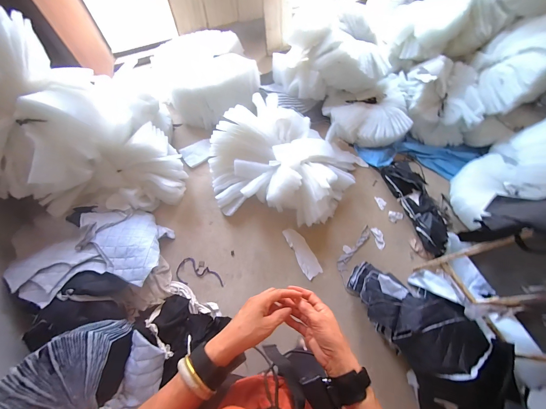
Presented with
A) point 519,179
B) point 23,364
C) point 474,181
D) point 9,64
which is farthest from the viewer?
point 474,181

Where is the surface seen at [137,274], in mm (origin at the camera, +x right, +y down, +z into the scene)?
(-608, 313, 1113)

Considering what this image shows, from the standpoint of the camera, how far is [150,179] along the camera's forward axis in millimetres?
1378

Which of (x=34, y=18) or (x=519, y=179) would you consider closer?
(x=34, y=18)

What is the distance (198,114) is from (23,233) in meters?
1.09

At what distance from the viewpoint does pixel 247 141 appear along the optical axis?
54.26 inches

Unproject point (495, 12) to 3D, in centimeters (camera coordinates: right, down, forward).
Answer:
(119.9, -103.9, 134.2)

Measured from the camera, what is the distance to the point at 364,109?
1.53 meters

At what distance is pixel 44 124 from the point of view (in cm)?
107.0

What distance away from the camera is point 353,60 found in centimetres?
133.3

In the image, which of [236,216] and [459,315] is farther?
[236,216]

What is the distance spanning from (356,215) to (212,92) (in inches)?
44.18

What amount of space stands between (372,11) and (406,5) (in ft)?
0.68

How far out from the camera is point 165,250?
1.35m

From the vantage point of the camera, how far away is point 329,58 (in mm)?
1397

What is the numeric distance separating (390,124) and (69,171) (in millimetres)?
1763

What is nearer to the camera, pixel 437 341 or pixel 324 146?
pixel 437 341

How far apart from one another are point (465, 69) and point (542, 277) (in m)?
1.22

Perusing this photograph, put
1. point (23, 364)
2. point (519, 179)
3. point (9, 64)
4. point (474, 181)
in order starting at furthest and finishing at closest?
point (474, 181)
point (519, 179)
point (9, 64)
point (23, 364)

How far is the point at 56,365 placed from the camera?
89.1 centimetres

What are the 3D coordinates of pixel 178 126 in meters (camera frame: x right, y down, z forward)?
(-0.651, -0.537, 1.709)

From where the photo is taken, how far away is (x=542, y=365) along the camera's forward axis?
89.2cm

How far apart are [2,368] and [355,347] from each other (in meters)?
1.45
